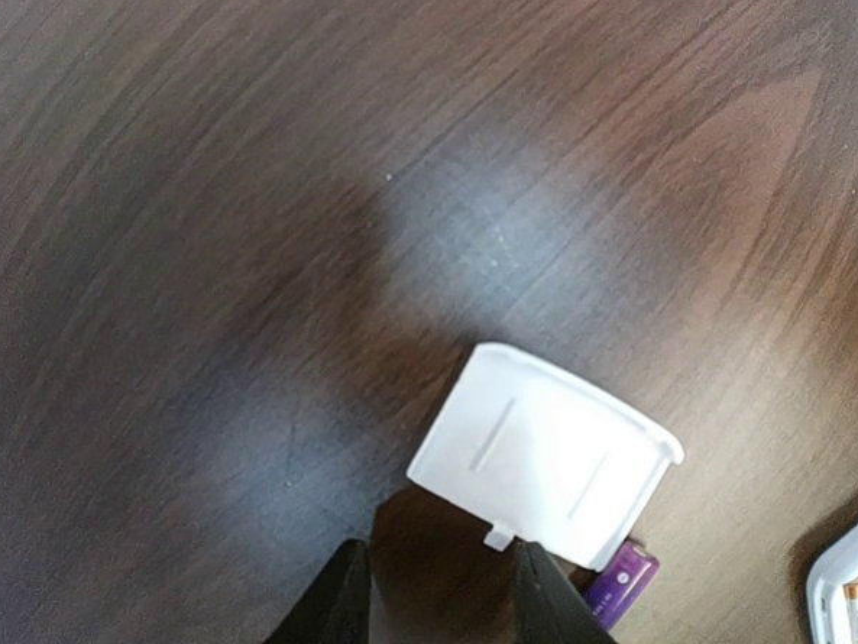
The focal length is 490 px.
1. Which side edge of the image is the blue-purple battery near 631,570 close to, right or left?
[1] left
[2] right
2
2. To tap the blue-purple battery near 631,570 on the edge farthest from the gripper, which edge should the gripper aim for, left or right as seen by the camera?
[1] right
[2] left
1
